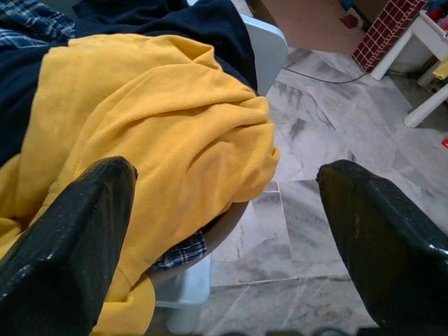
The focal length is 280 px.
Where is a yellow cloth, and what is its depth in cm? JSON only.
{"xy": [152, 101], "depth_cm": 19.8}
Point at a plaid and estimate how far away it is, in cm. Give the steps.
Pixel: (192, 248)
Edge pixels: (159, 270), (204, 241)
Size in pixels = √((204 − 159)² + (270 − 241)²) = 54 px
Real size ≈ 4.3 cm
Distance = focal length × real size / size in pixels = 280 × 4.3 / 54 = 22.3 cm
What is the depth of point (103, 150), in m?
0.18
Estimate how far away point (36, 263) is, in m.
0.06
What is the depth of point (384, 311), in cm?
6.9
